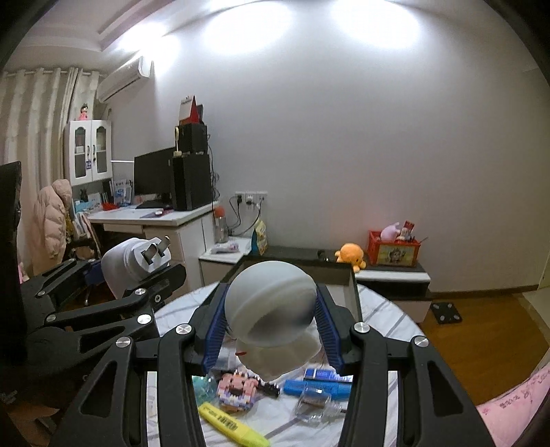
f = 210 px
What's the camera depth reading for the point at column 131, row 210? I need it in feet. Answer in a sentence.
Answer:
From the lens, the point at column 131, row 210 is about 5.0 feet away.
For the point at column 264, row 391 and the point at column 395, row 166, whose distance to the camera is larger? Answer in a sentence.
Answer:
Looking at the point at column 264, row 391 and the point at column 395, row 166, the one further back is the point at column 395, row 166.
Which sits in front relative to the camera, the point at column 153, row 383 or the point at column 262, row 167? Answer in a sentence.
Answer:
Of the two, the point at column 153, row 383 and the point at column 262, row 167, the one nearest the camera is the point at column 153, row 383.
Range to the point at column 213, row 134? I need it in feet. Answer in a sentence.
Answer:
Along the camera's viewing axis, the point at column 213, row 134 is 4.7 feet out.
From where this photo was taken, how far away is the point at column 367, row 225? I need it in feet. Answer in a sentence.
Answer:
The point at column 367, row 225 has a depth from the camera of 4.4 feet.
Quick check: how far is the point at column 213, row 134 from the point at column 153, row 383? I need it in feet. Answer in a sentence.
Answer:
The vector from the point at column 213, row 134 to the point at column 153, row 383 has a length of 5.2 feet.
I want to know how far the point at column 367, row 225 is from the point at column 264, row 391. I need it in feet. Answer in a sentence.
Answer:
The 3D distance between the point at column 367, row 225 and the point at column 264, row 391 comes to 4.4 feet.
